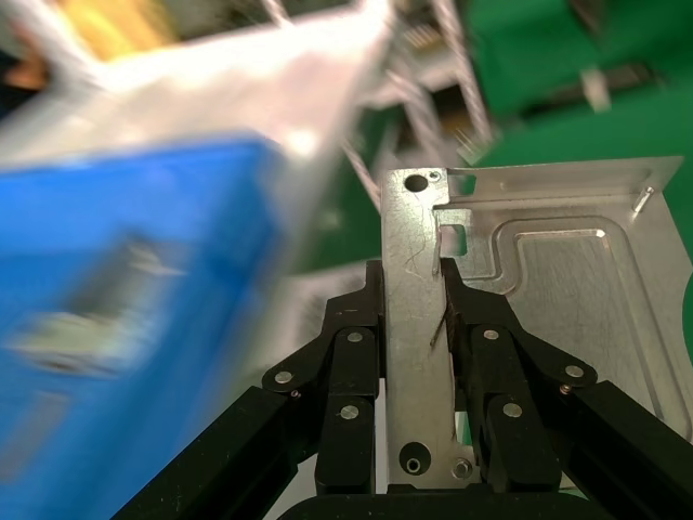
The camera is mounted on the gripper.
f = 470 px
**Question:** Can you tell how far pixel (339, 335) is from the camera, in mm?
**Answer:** 125mm.

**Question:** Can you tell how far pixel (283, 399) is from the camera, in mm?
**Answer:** 102mm.

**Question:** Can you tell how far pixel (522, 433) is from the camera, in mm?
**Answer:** 87mm.

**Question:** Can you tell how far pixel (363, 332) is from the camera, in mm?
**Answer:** 126mm.

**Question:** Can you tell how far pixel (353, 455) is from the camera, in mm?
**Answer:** 87mm.

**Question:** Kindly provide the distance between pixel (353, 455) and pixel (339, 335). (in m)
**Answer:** 0.041m.

